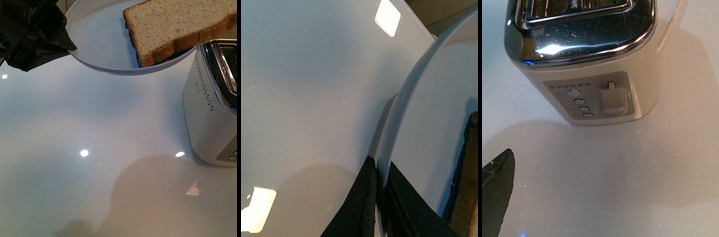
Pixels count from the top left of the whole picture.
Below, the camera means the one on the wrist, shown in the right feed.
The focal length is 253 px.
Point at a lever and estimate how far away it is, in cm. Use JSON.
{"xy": [613, 100], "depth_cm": 25.4}
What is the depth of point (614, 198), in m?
0.34
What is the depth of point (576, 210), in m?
0.34
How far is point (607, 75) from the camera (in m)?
0.23
